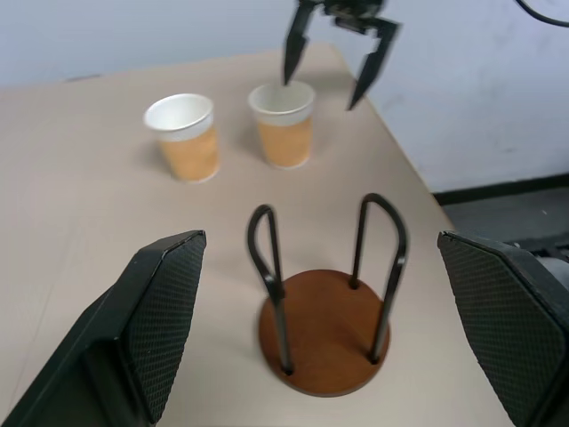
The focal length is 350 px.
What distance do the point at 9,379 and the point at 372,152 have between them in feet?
1.36

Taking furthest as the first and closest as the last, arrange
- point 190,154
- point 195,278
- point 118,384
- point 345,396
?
1. point 190,154
2. point 345,396
3. point 195,278
4. point 118,384

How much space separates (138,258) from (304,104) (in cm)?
34.0

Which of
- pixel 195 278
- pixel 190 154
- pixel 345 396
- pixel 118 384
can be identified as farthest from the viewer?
pixel 190 154

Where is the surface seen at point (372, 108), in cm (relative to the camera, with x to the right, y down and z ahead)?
(12.0, -14.5, 48.1)

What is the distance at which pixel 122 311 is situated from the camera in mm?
62

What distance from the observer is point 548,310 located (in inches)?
2.43

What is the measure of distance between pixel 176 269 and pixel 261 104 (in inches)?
13.39

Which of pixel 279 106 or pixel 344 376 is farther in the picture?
pixel 279 106

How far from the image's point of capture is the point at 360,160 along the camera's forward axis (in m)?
0.42

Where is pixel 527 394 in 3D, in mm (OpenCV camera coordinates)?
(46, 35, 66)

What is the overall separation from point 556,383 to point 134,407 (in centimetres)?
7.6

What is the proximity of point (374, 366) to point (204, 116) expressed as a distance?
277 millimetres

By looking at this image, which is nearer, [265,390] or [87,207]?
[265,390]

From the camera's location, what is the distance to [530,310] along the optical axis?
2.56 inches

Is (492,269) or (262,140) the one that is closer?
(492,269)

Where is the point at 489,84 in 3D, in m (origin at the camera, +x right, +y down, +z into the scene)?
(0.544, -0.348, 0.923)

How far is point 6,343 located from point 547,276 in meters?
0.39

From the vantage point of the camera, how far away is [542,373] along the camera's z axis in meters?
0.06

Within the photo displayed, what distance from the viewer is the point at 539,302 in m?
0.06

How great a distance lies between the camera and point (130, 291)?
0.216 ft

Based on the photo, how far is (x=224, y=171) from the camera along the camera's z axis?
0.42 meters

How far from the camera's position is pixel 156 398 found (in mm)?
70
